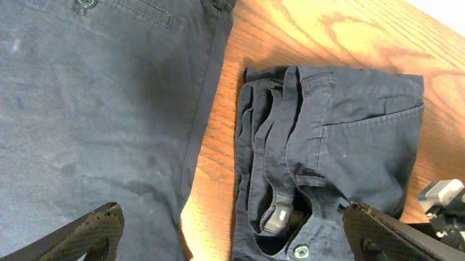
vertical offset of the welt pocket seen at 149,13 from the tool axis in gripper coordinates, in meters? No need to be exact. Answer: 0.07 meters up
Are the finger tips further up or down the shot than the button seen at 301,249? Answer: up
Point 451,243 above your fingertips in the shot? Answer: no
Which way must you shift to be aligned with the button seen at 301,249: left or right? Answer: right
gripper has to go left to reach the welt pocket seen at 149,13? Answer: yes
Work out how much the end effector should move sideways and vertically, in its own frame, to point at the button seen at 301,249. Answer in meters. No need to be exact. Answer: 0.07 meters right, 0.14 meters down
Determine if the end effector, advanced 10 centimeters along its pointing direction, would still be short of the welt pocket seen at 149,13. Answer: yes
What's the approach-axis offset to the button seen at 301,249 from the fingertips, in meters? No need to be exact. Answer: about 0.09 meters
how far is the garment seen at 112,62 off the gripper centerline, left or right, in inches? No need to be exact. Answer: 4 inches left
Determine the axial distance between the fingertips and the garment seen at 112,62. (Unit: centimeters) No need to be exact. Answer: about 13 centimeters
